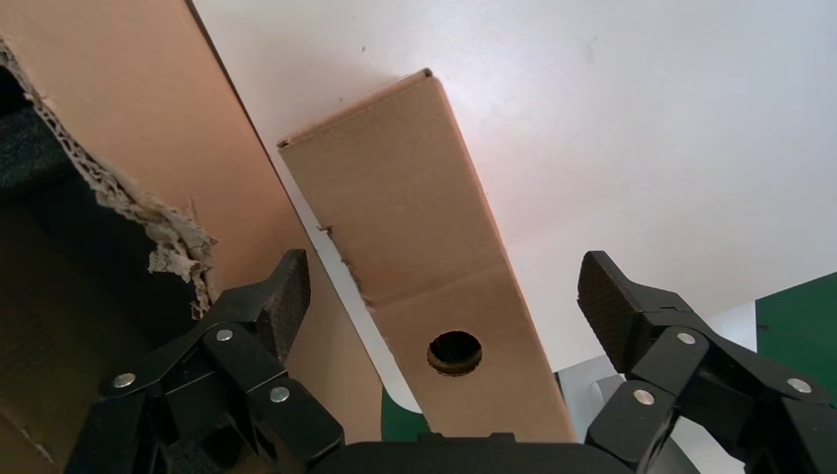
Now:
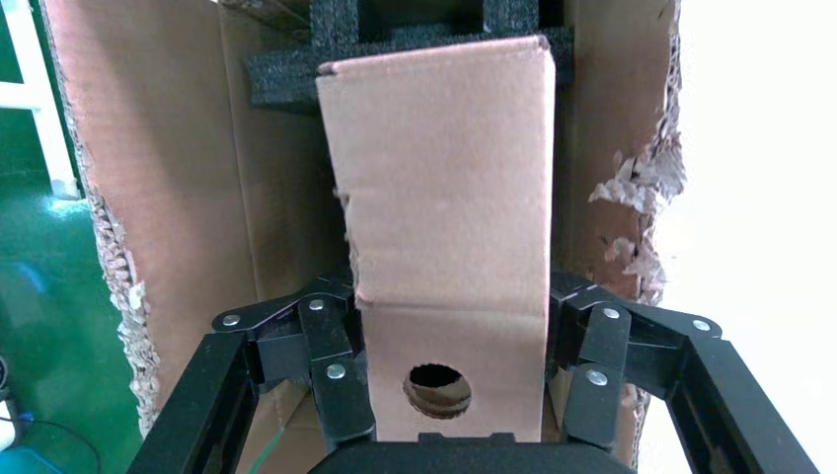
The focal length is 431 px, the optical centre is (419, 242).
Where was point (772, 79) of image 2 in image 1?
[382, 49]
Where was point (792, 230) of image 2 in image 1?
[484, 178]
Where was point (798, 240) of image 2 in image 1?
[494, 184]
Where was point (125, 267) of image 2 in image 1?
out of view
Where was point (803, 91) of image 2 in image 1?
[417, 50]
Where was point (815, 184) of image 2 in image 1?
[479, 130]
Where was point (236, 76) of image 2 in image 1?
out of view
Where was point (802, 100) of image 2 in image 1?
[421, 58]
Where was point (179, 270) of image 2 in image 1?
out of view
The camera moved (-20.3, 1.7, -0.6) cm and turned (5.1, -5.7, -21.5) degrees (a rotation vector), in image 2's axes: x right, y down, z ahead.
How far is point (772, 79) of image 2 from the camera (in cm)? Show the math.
In image 1: (382, 49)
Lens distortion: small
Corrected for the turn = (382, 49) rotated by (-5.1, 5.7, 21.5) degrees = (489, 100)
Shift in x = 489 − 772 = -283 px
Pixels from centre = 489 − 419 = 70 px
Depth = (focal length × move right − pixels from centre × move ahead) / shift = (431 × (-20.3) − 70 × (-0.6)) / (-283) = (-8749.3 − (-42)) / (-283) = -8707.3 / (-283) = 30.8 cm
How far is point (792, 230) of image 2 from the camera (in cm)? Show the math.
In image 1: (484, 178)
Lens distortion: small
Corrected for the turn = (484, 178) rotated by (-5.1, 5.7, 21.5) degrees = (539, 252)
Shift in x = 539 − 792 = -253 px
Pixels from centre = 539 − 419 = 120 px
Depth = (focal length × move right − pixels from centre × move ahead) / shift = (431 × (-20.3) − 120 × (-0.6)) / (-253) = (-8749.3 − (-72)) / (-253) = -8677.3 / (-253) = 34.3 cm
